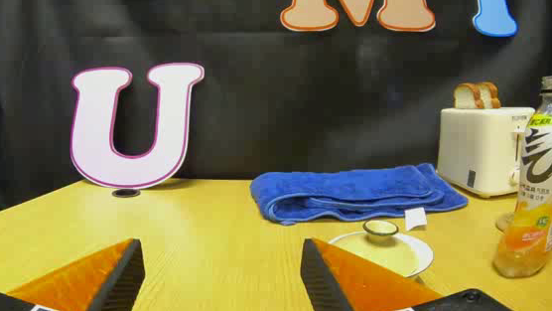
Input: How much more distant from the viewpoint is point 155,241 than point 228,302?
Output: 11.5cm, approximately.
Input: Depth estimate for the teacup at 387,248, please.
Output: 22.0cm.
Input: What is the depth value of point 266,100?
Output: 65.5cm, roughly.
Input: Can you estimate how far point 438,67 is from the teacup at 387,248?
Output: Approximately 59.5cm.
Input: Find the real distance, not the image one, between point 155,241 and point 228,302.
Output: It comes to 16.1cm.
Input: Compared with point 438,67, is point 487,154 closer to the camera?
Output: yes
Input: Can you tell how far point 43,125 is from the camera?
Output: 57.5cm.
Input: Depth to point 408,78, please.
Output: About 64.8cm.
